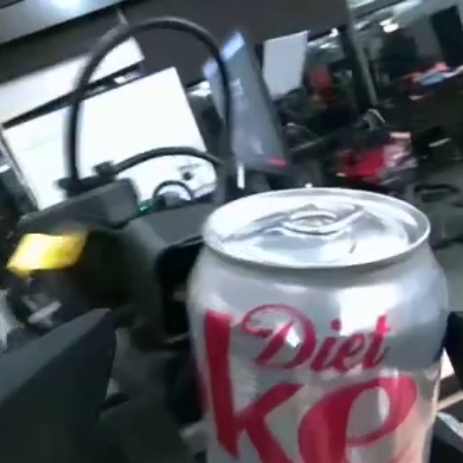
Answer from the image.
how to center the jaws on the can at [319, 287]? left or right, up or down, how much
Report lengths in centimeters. right 0.4, up 1.5
